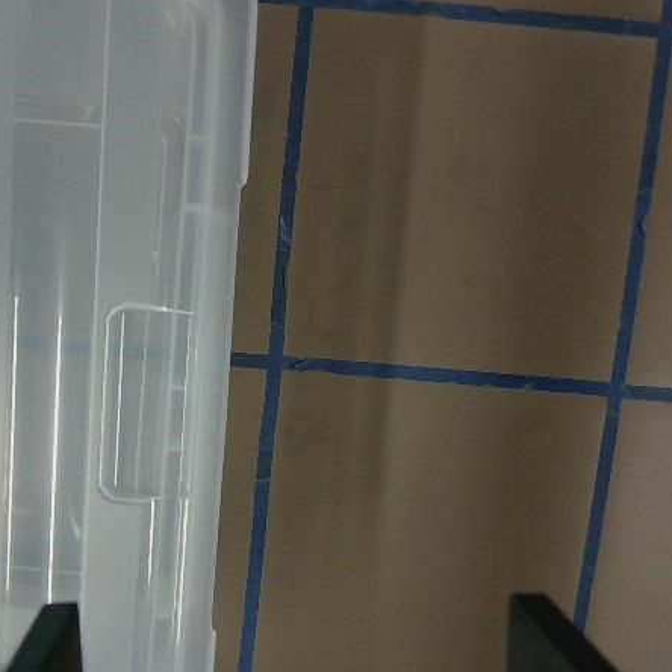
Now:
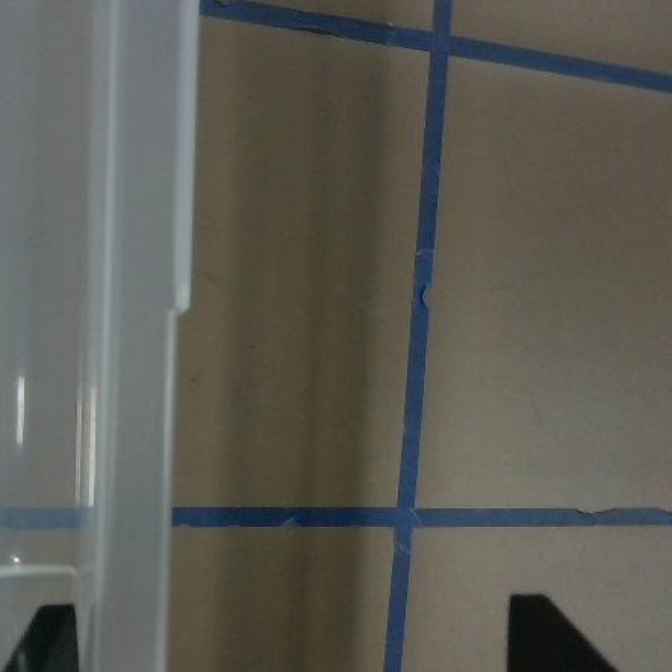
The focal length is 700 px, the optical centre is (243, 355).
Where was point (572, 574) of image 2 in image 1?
out of view
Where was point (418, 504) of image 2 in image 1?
[628, 381]
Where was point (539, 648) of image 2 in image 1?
on the gripper
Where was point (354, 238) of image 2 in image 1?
[590, 180]
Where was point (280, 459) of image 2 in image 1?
[524, 340]
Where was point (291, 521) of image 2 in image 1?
[529, 385]
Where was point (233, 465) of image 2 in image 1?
[489, 342]
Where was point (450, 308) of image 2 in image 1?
[663, 233]
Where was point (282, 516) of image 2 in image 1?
[522, 382]
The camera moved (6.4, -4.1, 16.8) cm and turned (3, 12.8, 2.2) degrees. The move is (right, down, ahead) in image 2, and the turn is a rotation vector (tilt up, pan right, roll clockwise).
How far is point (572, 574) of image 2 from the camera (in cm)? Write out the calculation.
Match in image 1: out of view, so can't triangulate
Estimated depth ≈ 38.6 cm
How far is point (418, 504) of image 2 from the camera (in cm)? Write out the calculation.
Match in image 1: (628, 381)
Lens distortion: small
With the camera's turn undone = (628, 381) rotated by (-3, -12.8, -2.2) degrees = (446, 403)
Shift in y = 403 − 504 = -101 px
Pixels from centre = 403 − 355 = 48 px
Depth = (focal length × move down − pixels from centre × move ahead) / shift = (700 × (-4.1) − 48 × 16.8) / (-101) = (-2870 − 806.4) / (-101) = -3676.4 / (-101) = 36.4 cm
